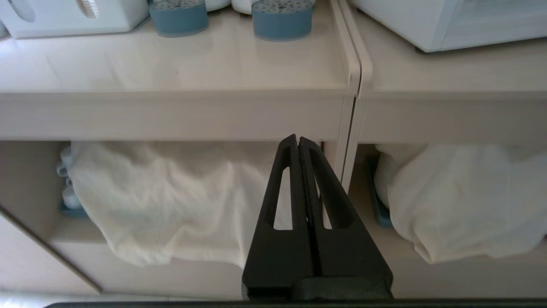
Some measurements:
> From where this photo was taken, how far away is the white cloth at x=171, y=201 (centimetres)? Digits only.
77
> From where this photo was taken, how far away is the spot at pixel x=476, y=43 (centimetres)? Digits only.
44
> Distance of the spot at pixel x=110, y=67 from the lens (centimetres)? Digits only.
50
> How much greater is the camera distance to the spot at pixel x=471, y=171 than to the spot at pixel x=435, y=50 (centimetres)? Digits only.
20
> Report the depth value at the spot at pixel x=175, y=229. In centimetres, please. Digits only.
80
> what is distance of the spot at pixel x=115, y=62 to the camera
In centimetres, please. Digits only.
52
> How far away does the spot at pixel x=373, y=105 sit from the point where this was shot (centimetres)? Digits only.
42
> Compute the norm of the vector from the white cloth at x=171, y=201 to the spot at pixel x=435, y=50. In centimetres, please. Digits only.
70
